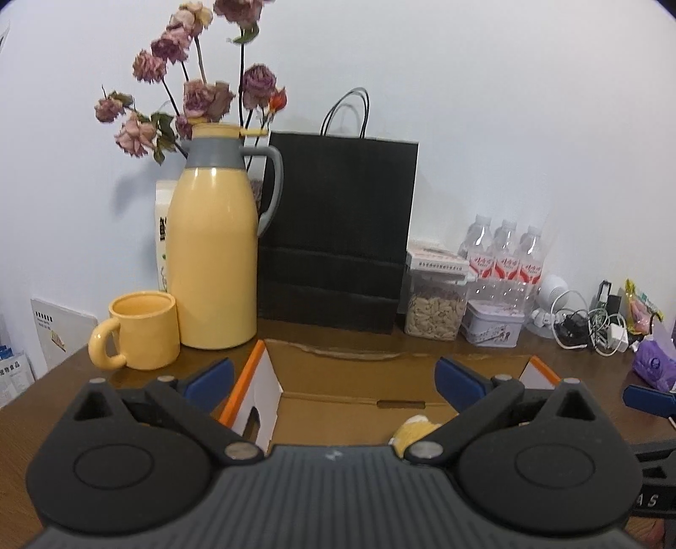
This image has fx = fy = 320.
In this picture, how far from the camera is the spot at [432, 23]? 47.9 centimeters
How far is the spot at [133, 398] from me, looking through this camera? 7.9 centimeters
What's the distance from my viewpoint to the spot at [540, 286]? 58.0 centimeters
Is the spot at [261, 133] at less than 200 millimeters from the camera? no
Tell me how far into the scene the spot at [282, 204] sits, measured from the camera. 51.6 centimeters
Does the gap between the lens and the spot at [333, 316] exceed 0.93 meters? no
